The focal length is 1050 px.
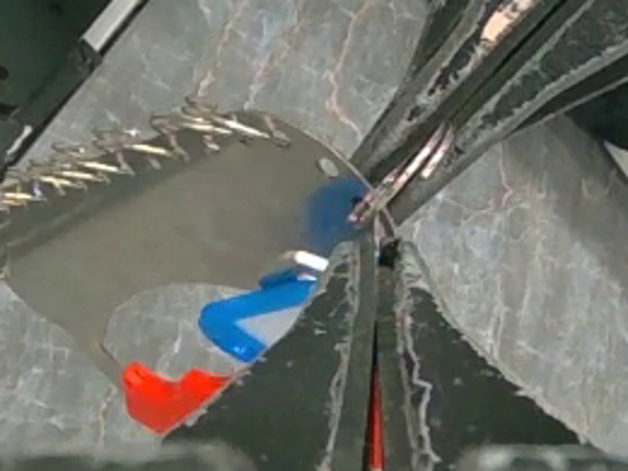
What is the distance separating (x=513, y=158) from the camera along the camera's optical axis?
0.59 metres

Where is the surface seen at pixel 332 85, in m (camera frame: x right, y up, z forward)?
(0.010, 0.077, 0.527)

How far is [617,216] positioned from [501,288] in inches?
4.64

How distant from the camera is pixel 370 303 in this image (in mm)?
117

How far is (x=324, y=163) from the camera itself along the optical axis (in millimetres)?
175

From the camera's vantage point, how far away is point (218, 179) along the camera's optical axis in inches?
7.30

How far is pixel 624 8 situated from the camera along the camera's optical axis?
0.15 metres

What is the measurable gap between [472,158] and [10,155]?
29.1cm

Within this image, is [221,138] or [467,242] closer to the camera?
[221,138]

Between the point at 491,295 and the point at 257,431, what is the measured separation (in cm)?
48.5

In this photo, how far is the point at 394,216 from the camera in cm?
17.7

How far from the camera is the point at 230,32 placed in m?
0.50

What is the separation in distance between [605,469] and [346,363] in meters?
0.07

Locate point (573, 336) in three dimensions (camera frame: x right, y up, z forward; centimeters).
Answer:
(14.7, -5.7, 58.7)

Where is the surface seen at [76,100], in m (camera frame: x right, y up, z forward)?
(-0.099, 0.058, 0.445)

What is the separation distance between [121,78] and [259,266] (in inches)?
11.28

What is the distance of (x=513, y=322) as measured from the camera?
1.843ft

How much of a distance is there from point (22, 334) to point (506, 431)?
35.2 cm

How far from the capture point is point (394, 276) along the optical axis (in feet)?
0.42
